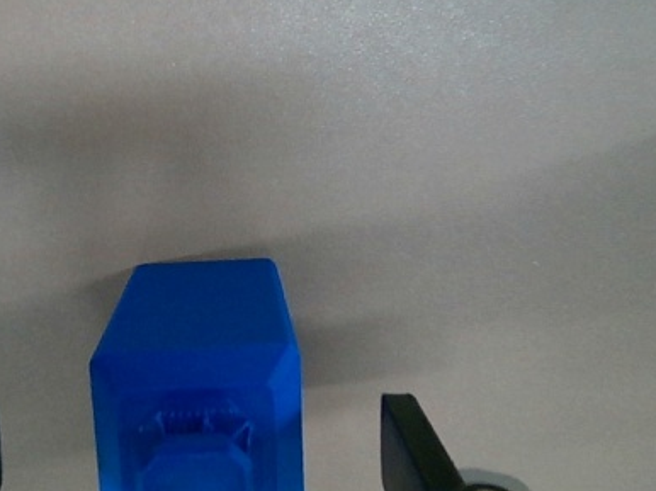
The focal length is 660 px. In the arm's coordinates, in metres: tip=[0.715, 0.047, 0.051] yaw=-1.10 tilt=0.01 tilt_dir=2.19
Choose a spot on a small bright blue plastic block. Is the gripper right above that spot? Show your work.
Small bright blue plastic block: at (197, 361)
Going straight down, the gripper lands at: (195, 392)
Error right in the image ~ 0.001 m
Error up in the image ~ 0.012 m
Image right, in the arm's axes = (cos(yaw), sin(yaw)) = (cos(-1.10), sin(-1.10)) = (0.454, -0.891)
Image up, in the arm's axes = (-sin(yaw), cos(yaw)) = (0.891, 0.454)
Move = error right * image right + error up * image up = 0.001 * (0.454, -0.891) + 0.012 * (0.891, 0.454) = (0.011, 0.005) m
New position = tip + move = (0.715, 0.047) + (0.011, 0.005) = (0.726, 0.052) m
Length of the move = sqrt(0.011**2 + 0.005**2) = 0.012 m
Lined up (within 0.02 m)? 0.012 < 0.02, so yes
